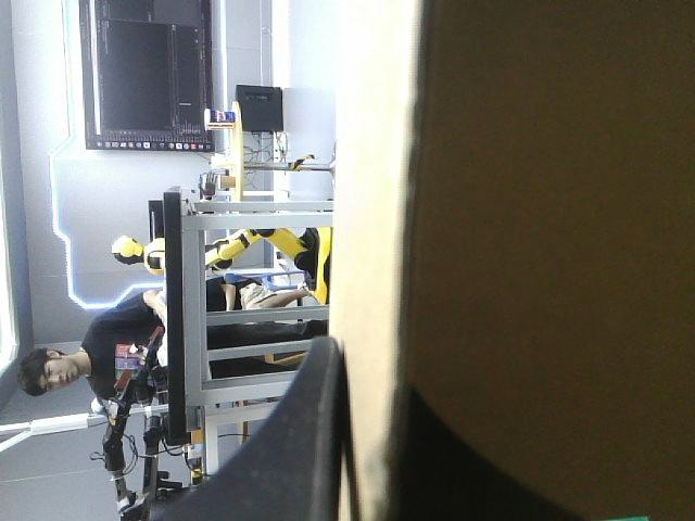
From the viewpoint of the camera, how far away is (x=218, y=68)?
551.8cm

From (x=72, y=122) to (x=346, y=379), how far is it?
5.719 meters

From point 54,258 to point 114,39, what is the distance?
7.150 feet

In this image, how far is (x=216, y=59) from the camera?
18.070 ft

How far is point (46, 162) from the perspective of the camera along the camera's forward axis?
505.4 cm

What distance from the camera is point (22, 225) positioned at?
5.035m

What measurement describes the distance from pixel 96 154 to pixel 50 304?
1.492 meters

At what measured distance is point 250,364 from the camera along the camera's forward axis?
2.653 m

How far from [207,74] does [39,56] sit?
59.20 inches

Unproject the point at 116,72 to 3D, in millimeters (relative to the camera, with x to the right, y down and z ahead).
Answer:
(-2190, -1566, 5242)

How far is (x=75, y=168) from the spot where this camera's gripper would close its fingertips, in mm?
5653

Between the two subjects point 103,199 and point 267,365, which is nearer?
point 267,365

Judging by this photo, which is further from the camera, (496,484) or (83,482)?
(83,482)

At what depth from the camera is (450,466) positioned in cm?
6.9

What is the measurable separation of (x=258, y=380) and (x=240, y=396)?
4.55 inches

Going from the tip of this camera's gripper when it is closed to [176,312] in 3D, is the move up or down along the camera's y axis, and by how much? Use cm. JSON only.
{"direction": "down", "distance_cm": 23.6}

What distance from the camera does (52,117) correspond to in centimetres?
506.1

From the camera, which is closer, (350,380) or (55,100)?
(350,380)

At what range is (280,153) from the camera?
18.470ft

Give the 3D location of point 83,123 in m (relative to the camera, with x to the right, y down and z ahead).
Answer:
(-2.462, -1.048, 5.131)

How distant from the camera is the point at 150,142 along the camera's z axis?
17.559 ft

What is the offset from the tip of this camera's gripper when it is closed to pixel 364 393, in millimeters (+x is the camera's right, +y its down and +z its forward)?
(2, -4, -29)

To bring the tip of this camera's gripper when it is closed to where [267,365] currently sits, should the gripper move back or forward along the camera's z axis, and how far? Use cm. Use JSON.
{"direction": "forward", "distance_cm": 266.1}

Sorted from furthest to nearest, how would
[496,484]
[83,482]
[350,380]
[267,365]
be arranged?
[83,482], [267,365], [350,380], [496,484]

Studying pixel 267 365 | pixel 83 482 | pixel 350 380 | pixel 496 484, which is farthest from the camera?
pixel 83 482

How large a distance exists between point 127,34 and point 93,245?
208.0cm

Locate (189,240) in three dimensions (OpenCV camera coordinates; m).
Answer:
(-0.526, 0.023, 1.842)
